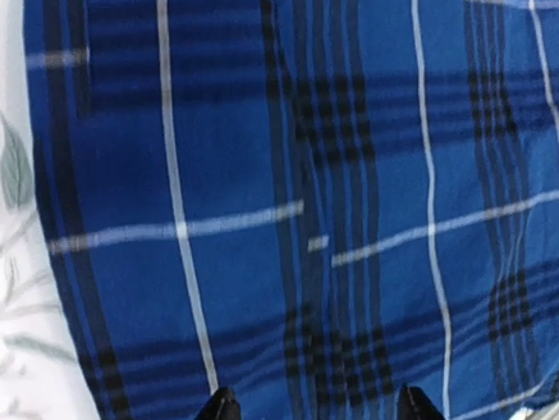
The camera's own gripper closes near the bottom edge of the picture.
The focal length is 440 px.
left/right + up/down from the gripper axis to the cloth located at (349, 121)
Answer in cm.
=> 1.3 cm to the right, 3.0 cm up
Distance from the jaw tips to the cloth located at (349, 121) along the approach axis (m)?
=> around 0.123 m
